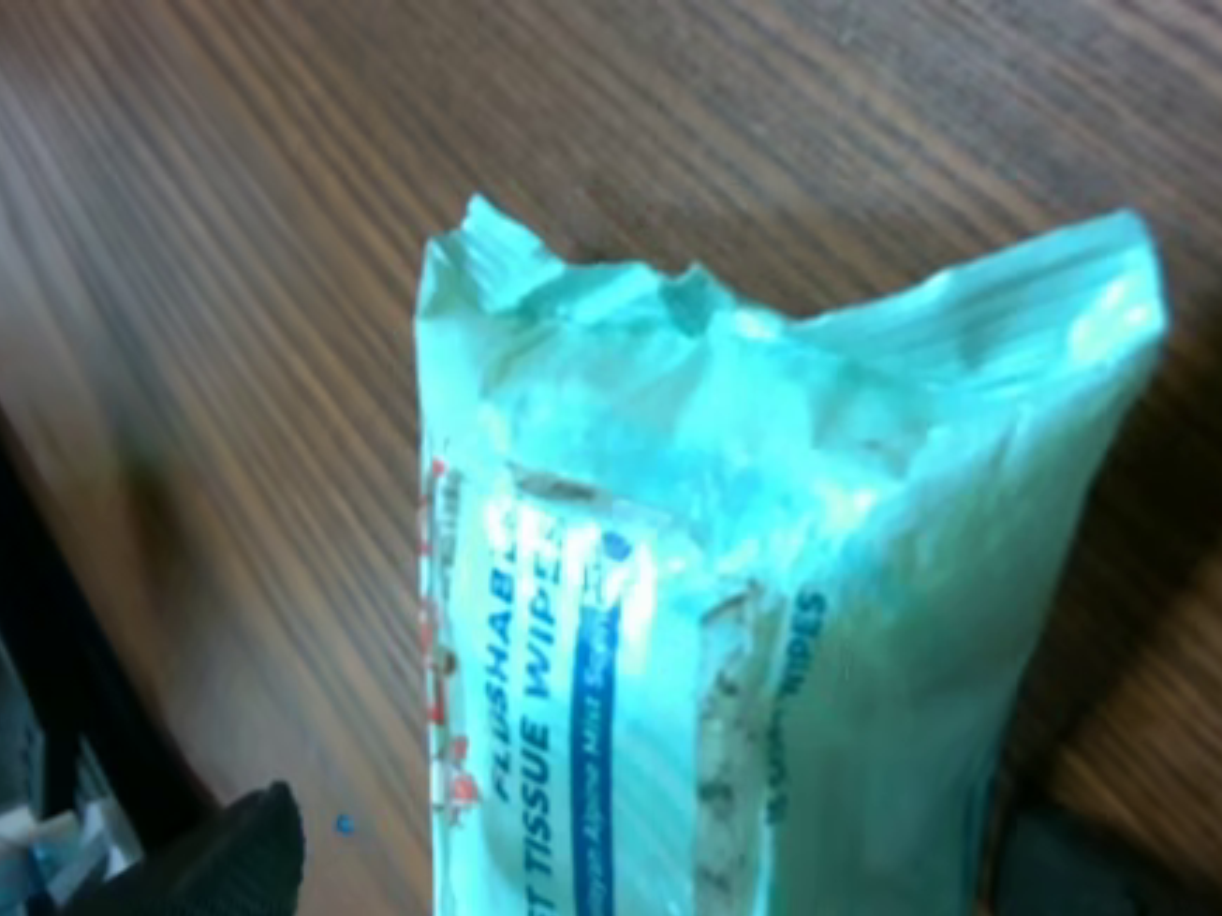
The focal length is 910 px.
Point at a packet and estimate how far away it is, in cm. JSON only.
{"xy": [754, 495], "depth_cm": 7.1}
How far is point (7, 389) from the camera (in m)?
0.310
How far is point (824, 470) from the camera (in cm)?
7.0
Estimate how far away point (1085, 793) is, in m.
0.090
